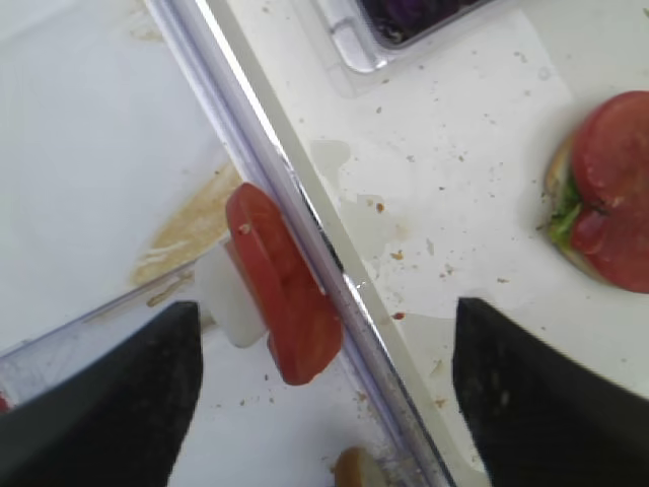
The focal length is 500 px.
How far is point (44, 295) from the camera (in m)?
0.241
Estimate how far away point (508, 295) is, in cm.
24.6
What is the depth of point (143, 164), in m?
0.235
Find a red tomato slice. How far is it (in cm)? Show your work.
Location: (302, 322)
Endpoints: (234, 193), (322, 369)
Span in the image = √((322 − 234)² + (369 − 193)²) = 197 px
Actual span ≈ 8.9 cm
Depth = focal length × actual span / span in the image = 500 × 8.9 / 197 = 22.6 cm
